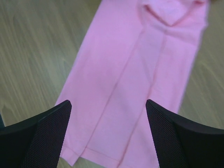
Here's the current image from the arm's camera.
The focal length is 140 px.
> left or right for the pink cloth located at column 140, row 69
To line up with the pink cloth located at column 140, row 69, the gripper must shift right.
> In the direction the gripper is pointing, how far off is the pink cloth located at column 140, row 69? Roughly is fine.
Looking down the gripper's axis, the fingertips are behind the pink cloth located at column 140, row 69 by 14 cm.
